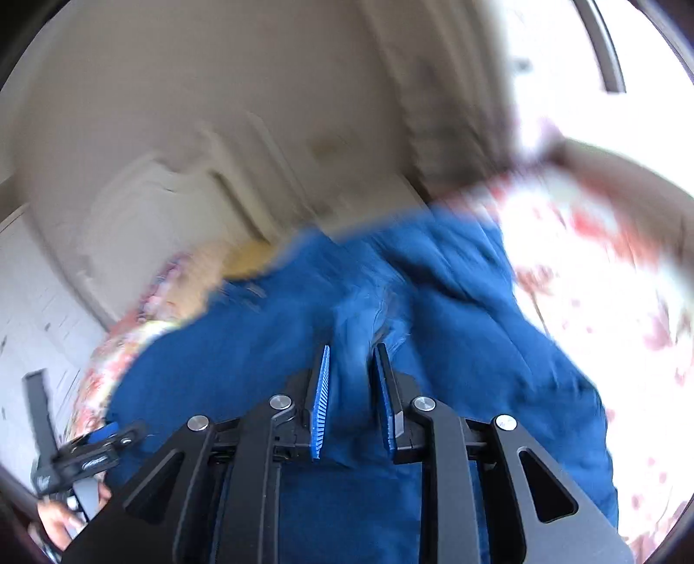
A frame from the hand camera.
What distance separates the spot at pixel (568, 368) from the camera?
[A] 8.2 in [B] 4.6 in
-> B
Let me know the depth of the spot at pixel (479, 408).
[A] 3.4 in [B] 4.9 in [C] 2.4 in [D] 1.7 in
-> B
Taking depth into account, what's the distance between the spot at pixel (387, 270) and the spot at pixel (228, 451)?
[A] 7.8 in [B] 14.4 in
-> A
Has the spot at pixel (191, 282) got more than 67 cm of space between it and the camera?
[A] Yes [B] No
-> A
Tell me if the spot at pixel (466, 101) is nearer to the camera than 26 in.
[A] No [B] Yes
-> B
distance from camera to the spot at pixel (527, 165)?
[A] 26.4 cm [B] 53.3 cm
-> A
